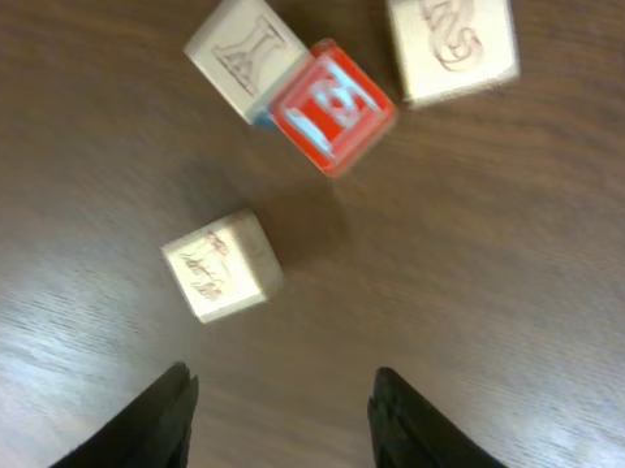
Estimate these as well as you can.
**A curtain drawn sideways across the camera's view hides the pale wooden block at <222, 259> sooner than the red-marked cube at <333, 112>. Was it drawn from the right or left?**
Left

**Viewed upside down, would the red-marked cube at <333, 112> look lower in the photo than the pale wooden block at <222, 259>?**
Yes

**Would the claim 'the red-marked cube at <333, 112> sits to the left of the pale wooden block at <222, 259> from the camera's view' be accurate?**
No

